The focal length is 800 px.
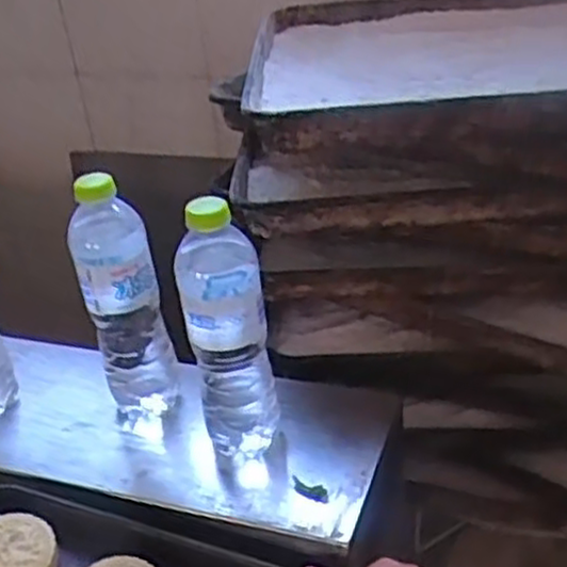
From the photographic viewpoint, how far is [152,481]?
70.1 centimetres

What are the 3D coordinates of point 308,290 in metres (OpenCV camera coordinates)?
(0.026, 0.007, 0.823)

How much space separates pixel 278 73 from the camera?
0.858 meters

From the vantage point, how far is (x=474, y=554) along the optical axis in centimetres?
104.9

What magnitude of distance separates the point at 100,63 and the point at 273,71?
1.862 ft

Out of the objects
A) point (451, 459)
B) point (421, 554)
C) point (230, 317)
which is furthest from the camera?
point (421, 554)

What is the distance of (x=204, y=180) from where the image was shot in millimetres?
1448

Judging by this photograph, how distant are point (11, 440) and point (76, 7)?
79.2cm

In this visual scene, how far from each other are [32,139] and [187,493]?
1.005m

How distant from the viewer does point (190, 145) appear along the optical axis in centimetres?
139.1

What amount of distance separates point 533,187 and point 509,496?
347 mm

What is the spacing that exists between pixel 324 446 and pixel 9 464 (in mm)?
284

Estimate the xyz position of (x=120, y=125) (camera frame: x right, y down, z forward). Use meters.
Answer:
(-0.281, -0.274, 1.395)

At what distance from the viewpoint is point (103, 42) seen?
130.6cm

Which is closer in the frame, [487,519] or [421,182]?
[421,182]

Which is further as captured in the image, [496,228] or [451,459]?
[451,459]

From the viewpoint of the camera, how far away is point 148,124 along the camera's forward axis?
137.6cm

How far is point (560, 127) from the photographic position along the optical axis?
692 millimetres

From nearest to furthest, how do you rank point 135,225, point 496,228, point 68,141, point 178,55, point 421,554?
point 135,225 < point 496,228 < point 421,554 < point 178,55 < point 68,141

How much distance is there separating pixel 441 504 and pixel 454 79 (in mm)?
470

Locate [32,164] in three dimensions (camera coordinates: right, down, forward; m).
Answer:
(-0.481, -0.228, 1.544)

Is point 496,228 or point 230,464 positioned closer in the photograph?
point 230,464

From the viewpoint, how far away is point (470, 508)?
0.899m
